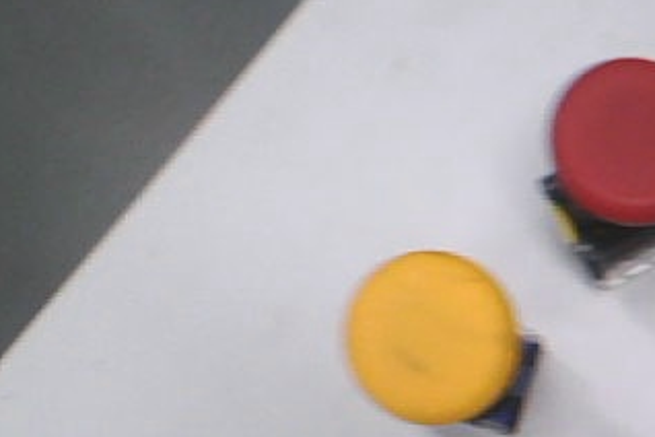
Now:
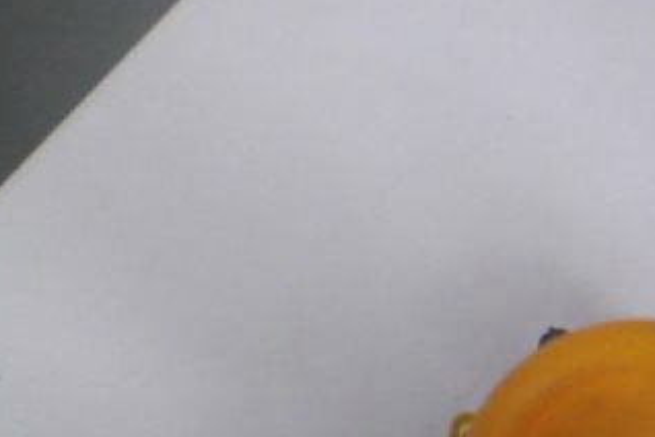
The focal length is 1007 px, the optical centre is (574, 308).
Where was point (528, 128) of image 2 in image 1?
[405, 188]
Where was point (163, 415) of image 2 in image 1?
[200, 375]
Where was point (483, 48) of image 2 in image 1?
[375, 145]
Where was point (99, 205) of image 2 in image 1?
[156, 256]
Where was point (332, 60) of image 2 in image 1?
[288, 161]
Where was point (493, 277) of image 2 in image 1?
hidden
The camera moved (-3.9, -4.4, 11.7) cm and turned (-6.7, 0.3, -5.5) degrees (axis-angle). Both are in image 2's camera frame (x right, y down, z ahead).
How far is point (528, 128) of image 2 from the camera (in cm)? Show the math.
Same point in image 1: (405, 188)
Lens distortion: small
Corrected for the turn = (405, 188) rotated by (6.7, -0.3, 5.5) degrees = (414, 50)
Disparity in x = 414 − 528 = -114 px
Pixels from centre = 414 − 574 = -160 px
Depth = (focal length × move right − pixels from centre × move ahead) ÷ disparity = (1007 × (-3.9) − (-160) × 11.7) ÷ (-114) = (-3927.3 − (-1872)) ÷ (-114) = -2055.3 ÷ (-114) = 18.0 cm
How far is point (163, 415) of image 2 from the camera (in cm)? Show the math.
Same point in image 1: (200, 375)
Lens distortion: small
Corrected for the turn = (200, 375) rotated by (6.7, -0.3, 5.5) degrees = (195, 221)
Disparity in y = 221 − 415 = -194 px
Pixels from centre = 221 − 308 = -87 px
Depth = (focal length × move down − pixels from centre × move ahead) ÷ disparity = (1007 × (-4.4) − (-87) × 11.7) ÷ (-194) = (-4430.8 − (-1017.9)) ÷ (-194) = -3412.9 ÷ (-194) = 17.6 cm
